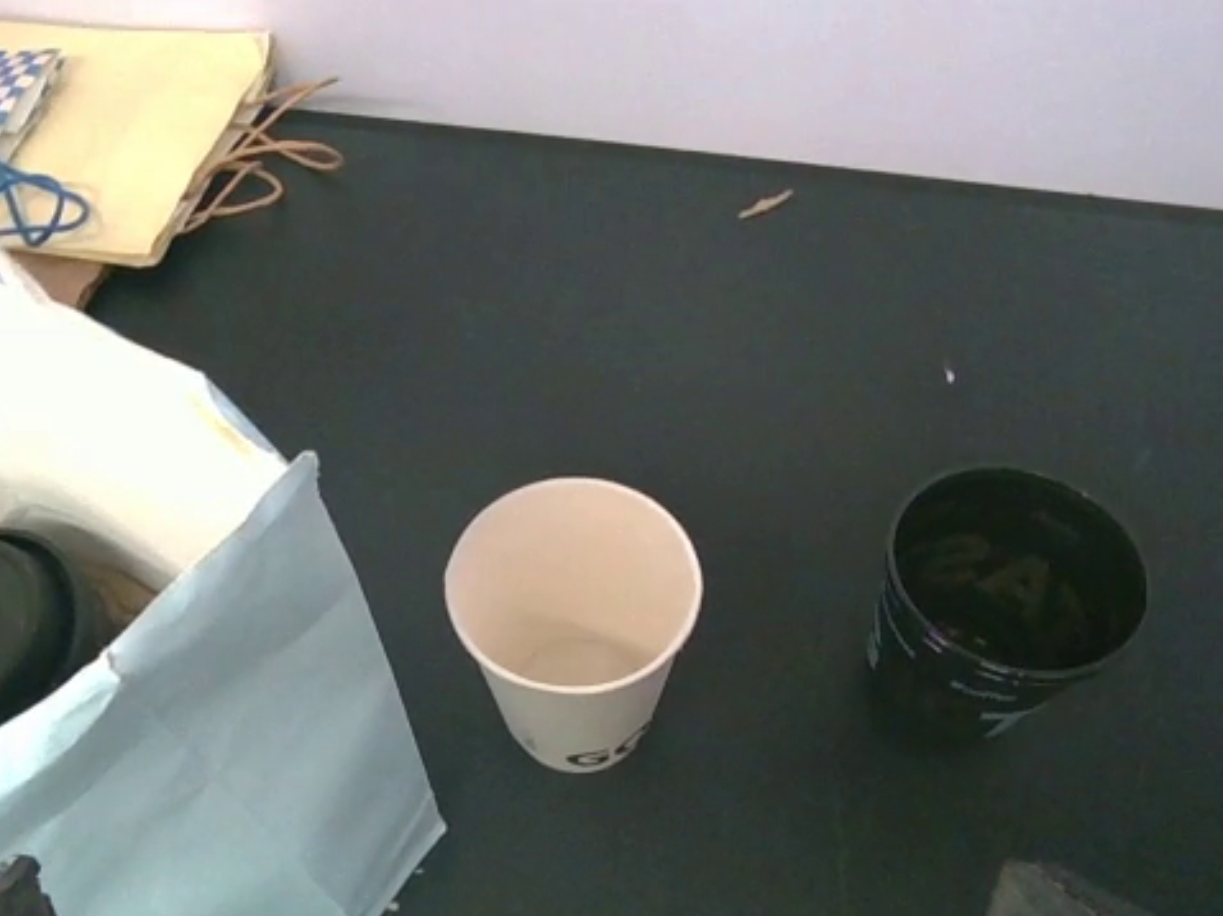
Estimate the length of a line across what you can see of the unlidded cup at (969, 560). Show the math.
True size: about 8.5 cm
Endpoints: (924, 487), (1052, 694)
Apparent size = sqrt((1052 - 924)^2 + (694 - 487)^2) = 243 px
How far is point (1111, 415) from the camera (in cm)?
49.9
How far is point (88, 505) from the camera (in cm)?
35.0
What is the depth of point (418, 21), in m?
0.641
